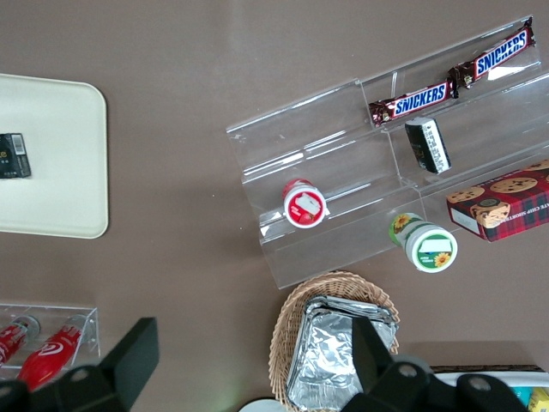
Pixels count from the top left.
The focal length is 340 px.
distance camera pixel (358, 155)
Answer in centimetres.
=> 56.6 cm
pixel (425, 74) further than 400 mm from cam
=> yes
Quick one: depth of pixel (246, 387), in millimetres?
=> 667 mm
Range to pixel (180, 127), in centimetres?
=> 55.1 cm
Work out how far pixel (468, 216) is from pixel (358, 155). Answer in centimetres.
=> 20.3 cm
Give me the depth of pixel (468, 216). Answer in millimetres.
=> 416 mm
